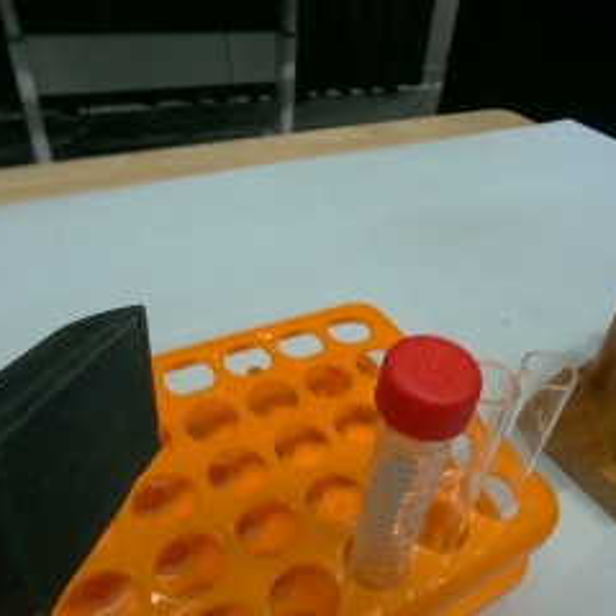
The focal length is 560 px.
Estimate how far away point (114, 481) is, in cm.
7.3
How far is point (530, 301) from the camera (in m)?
0.35
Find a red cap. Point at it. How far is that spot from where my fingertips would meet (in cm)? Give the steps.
Where the fingertips would meet: pixel (414, 346), depth: about 11.4 cm
Red cap: pixel (429, 378), depth: about 11.0 cm
Ahead = object depth - fingertip depth = 11.0 - 11.4 = -0.4 cm
Right of the fingertips: about 0.3 cm
Down from the fingertips: about 0.6 cm
Straight-line distance = sqrt(ahead^2 + right^2 + down^2) = sqrt((-0.4)^2 + 0.3^2 + 0.6^2) = 0.8 cm
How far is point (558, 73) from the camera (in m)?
1.26
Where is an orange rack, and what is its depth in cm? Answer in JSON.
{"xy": [224, 540], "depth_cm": 15.5}
